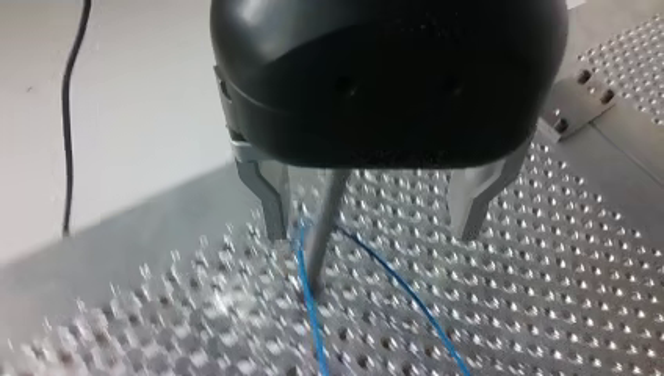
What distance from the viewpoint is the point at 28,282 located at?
11.34 inches

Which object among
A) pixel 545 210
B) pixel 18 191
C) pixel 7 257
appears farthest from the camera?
pixel 545 210

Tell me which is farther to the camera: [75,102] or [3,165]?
[75,102]

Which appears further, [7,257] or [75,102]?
[75,102]

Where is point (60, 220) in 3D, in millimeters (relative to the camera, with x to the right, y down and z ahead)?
(-183, 11, 316)

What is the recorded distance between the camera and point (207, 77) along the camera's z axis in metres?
0.404

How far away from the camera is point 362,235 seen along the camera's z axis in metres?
0.344

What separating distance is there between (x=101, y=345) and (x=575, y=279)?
1.064 ft

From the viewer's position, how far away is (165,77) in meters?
0.396

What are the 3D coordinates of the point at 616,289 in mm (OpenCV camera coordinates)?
(209, 64, 357)

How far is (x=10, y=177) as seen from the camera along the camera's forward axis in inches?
12.77

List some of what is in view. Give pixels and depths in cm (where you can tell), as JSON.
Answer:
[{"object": "thin upright post", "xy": [323, 227], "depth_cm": 24.7}, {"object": "blue cable", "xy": [313, 312]}]

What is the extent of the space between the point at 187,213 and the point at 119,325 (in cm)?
8.3

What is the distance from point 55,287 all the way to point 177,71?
0.659 feet

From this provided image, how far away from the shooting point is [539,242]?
37.0cm

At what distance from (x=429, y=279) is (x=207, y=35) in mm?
292

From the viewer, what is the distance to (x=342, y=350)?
297 mm

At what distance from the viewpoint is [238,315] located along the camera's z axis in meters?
0.299
